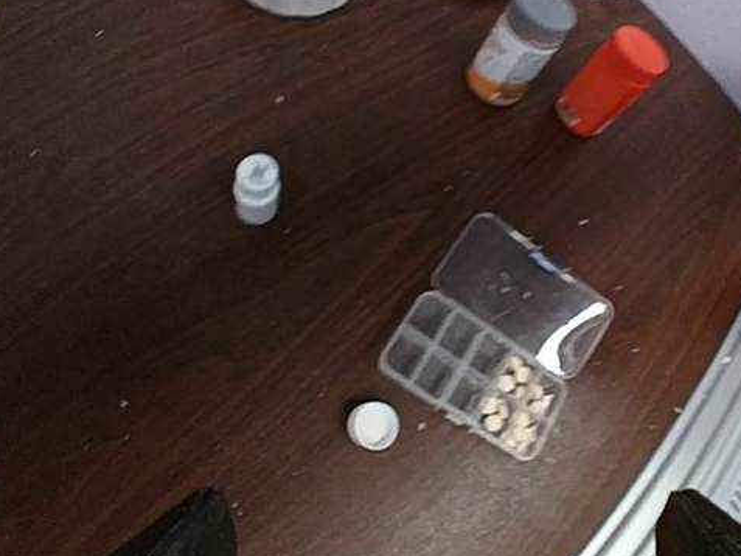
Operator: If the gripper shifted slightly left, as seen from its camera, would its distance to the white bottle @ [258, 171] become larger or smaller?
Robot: Smaller
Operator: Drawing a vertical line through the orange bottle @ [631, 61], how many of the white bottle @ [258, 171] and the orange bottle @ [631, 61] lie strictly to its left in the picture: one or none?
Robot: One
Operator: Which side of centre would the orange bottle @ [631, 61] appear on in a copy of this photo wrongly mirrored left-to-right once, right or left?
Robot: Left
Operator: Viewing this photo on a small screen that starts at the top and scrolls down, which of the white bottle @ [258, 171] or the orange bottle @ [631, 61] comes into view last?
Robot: The white bottle
